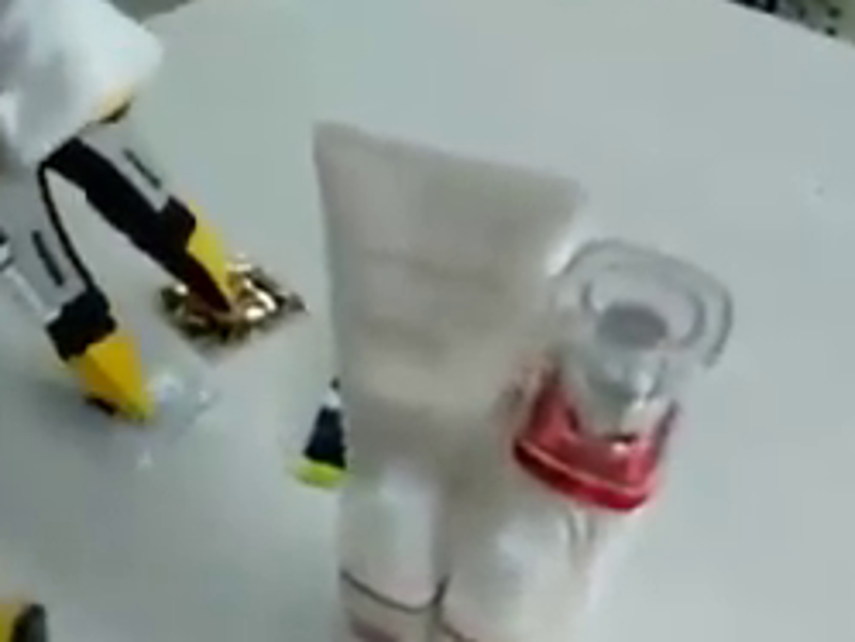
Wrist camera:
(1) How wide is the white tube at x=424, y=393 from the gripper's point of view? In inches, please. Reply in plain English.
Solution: The true width of the white tube at x=424, y=393 is 2.0 in.
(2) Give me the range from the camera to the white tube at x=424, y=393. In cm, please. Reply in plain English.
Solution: The distance from the camera to the white tube at x=424, y=393 is 18.0 cm.
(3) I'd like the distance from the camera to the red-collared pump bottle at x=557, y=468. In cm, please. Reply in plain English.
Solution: The distance from the camera to the red-collared pump bottle at x=557, y=468 is 16.5 cm.
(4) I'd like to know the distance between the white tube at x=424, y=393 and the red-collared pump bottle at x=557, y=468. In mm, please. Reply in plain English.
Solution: The straight-line distance between the white tube at x=424, y=393 and the red-collared pump bottle at x=557, y=468 is 39 mm.
